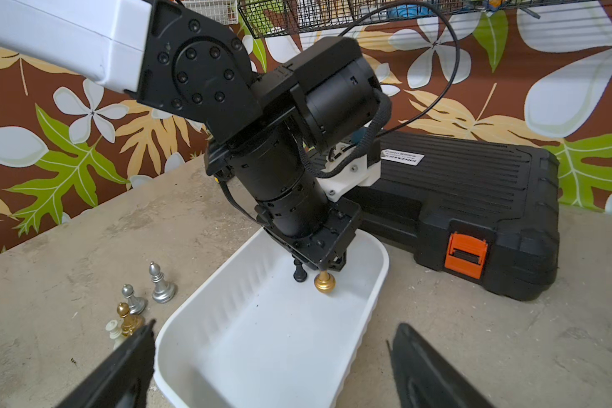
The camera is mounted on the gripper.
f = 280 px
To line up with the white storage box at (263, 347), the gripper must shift left.
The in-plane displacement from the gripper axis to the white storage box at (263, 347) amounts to 1.0 centimeters to the left and 19.9 centimeters down.
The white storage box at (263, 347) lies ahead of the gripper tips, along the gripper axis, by 13.4 centimeters.
